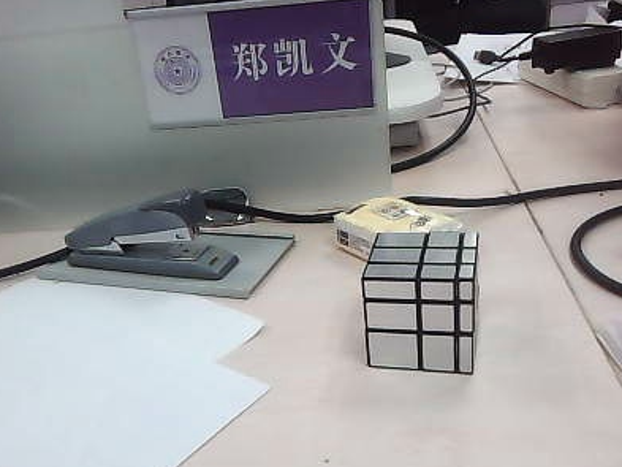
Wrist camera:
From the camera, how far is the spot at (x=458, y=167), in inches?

26.4 inches.

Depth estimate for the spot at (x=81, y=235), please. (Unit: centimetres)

Its depth is about 54.1 centimetres.

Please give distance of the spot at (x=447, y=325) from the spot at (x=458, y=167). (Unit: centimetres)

It's about 32.2 centimetres.

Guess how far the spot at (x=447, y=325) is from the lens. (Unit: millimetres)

That's 374 millimetres.

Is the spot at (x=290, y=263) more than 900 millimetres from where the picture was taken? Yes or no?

No

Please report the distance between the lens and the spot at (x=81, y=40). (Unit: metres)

Estimated at 0.563 metres.

